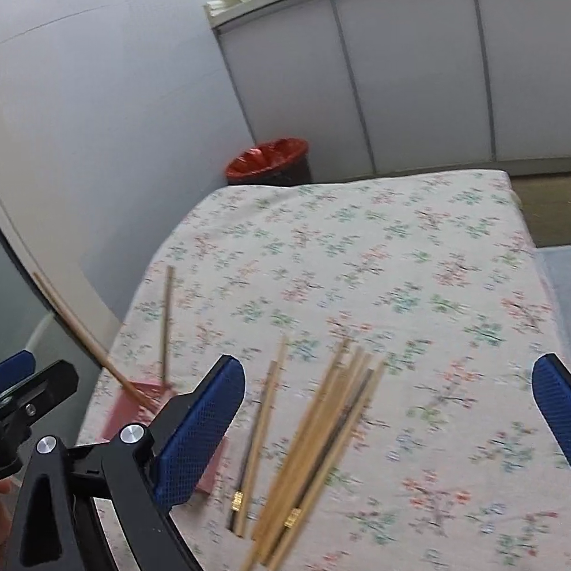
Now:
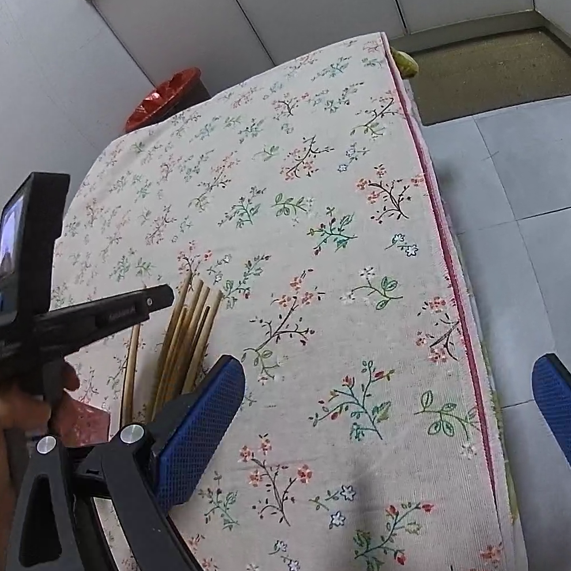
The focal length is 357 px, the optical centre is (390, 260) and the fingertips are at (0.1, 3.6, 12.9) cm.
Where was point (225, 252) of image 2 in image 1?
[384, 329]
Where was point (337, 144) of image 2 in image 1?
[483, 267]
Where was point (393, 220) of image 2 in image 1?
[531, 333]
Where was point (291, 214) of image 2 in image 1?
[448, 313]
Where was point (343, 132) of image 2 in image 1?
[486, 257]
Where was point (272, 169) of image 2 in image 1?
[426, 272]
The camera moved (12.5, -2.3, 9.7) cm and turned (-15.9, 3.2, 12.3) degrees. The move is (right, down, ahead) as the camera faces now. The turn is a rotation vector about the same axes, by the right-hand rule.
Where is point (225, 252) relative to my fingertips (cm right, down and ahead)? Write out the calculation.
In image 1: (384, 329)
Lens distortion: too large to triangulate
Depth: about 29.4 cm
Right of the camera: about -14.7 cm
Down from the camera: about -0.8 cm
From the fingertips = (right, down, depth) - fingertips = (-14.7, -0.8, 29.4) - (0.1, 3.6, 12.9) = (-14.8, -4.4, 16.5) cm
Between the fingers? no
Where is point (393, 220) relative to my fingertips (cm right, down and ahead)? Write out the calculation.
In image 1: (531, 333)
Lens distortion: too large to triangulate
Depth: about 25.0 cm
Right of the camera = (x - centre x) * depth / focal length = (393 - 390) * 25.0 / 357 = 0.2 cm
Down from the camera = (y - centre y) * depth / focal length = (220 - 260) * 25.0 / 357 = -2.8 cm
From the fingertips = (right, down, depth) - fingertips = (0.2, -2.8, 25.0) - (0.1, 3.6, 12.9) = (0.1, -6.4, 12.1) cm
Between the fingers? no
